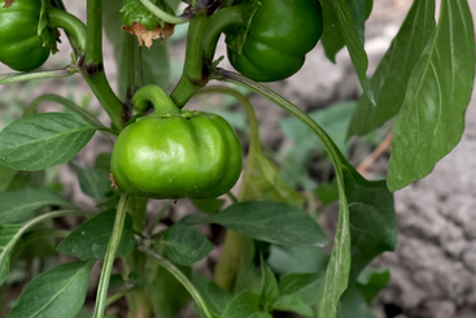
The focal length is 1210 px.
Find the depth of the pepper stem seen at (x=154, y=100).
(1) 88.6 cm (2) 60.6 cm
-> (2)
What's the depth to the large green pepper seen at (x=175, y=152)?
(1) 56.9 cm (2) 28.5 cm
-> (1)
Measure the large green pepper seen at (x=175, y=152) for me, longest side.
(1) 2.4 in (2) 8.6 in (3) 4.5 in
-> (1)
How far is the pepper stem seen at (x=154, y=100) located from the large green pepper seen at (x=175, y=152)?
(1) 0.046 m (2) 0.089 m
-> (1)
